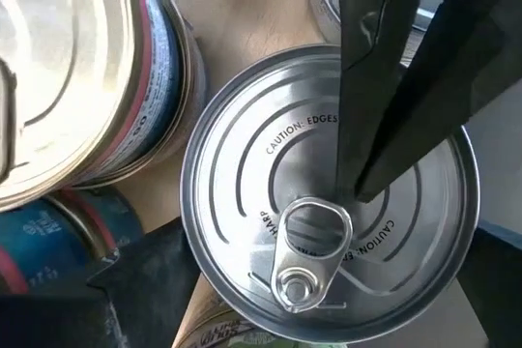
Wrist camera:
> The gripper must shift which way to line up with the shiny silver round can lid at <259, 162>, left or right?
Easy: left.
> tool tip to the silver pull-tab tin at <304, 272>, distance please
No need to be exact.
I'd put it at 0.03 meters.
